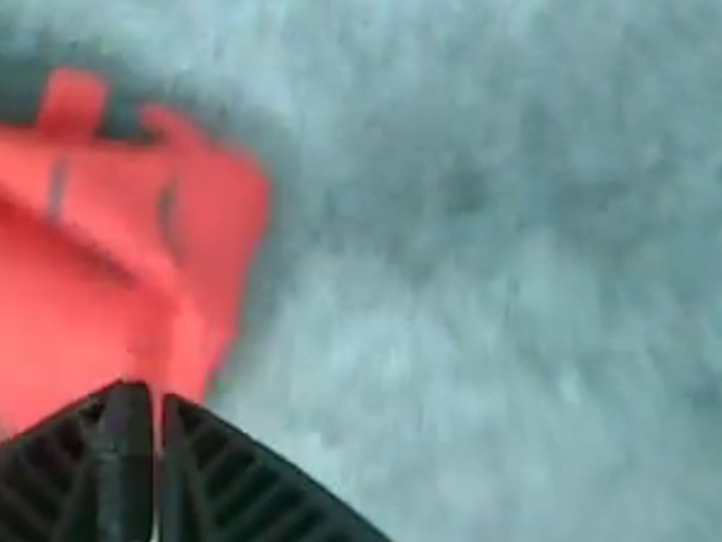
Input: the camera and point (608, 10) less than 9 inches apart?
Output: yes
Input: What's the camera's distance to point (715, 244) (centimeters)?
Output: 16.8 centimeters
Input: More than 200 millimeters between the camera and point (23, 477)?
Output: no
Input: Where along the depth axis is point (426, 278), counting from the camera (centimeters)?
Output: 16.5 centimeters
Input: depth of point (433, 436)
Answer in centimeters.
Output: 17.6 centimeters
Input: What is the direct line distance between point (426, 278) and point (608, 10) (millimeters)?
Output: 45 millimeters
